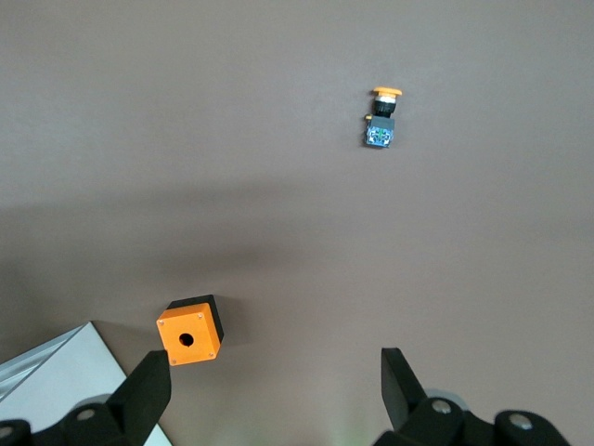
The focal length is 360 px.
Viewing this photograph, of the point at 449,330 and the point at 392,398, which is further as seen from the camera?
the point at 449,330

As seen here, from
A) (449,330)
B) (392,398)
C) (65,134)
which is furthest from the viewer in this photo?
(449,330)

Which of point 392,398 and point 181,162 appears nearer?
point 392,398

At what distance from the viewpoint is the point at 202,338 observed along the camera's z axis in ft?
1.724

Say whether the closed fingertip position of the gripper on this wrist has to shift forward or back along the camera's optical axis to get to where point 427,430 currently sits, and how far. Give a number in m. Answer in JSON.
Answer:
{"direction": "back", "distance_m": 0.070}

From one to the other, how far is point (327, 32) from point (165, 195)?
32.5cm

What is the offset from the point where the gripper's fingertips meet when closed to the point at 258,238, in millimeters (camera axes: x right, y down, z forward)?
(-52, -39, 388)

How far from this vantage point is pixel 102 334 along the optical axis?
593 millimetres

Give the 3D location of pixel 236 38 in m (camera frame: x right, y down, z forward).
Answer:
(-0.086, -0.252, 0.485)

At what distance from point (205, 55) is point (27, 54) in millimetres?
246

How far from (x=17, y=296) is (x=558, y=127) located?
0.869 metres

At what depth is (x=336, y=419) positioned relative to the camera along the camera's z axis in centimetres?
63.2

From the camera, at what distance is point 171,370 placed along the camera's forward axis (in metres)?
0.609

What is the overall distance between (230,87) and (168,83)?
0.087m

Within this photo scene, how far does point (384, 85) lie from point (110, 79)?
1.256 ft

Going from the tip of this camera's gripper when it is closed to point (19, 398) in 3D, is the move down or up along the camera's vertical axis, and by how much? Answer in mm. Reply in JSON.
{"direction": "down", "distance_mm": 143}

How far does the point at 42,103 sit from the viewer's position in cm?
50.7

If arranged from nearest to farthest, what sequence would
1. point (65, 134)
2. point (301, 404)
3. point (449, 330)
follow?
point (65, 134) → point (449, 330) → point (301, 404)

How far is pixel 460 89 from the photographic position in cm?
49.7

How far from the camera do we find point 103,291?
0.575 metres

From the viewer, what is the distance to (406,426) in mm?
97

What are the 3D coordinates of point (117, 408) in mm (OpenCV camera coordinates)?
(-58, 58, 113)

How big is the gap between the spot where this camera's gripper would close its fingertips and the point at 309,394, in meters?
0.513

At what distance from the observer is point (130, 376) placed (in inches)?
4.90

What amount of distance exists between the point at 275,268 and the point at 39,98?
1.374 feet

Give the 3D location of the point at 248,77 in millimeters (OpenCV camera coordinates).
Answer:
(-71, -204, 497)

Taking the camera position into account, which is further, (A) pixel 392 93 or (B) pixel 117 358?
(B) pixel 117 358
